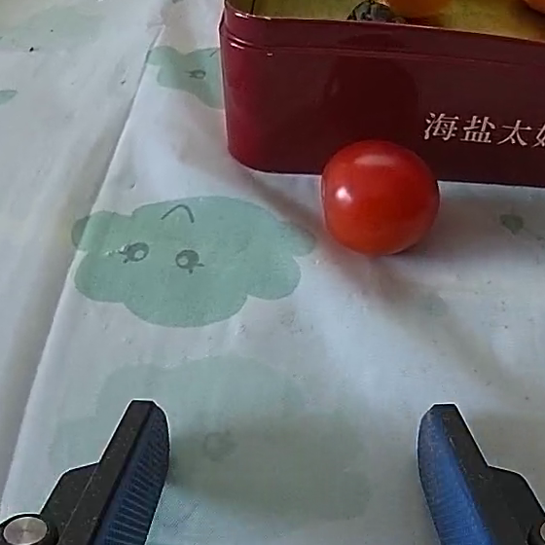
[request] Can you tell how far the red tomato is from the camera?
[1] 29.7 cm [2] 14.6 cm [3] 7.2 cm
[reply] [2]
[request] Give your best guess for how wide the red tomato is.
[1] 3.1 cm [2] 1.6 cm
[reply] [1]
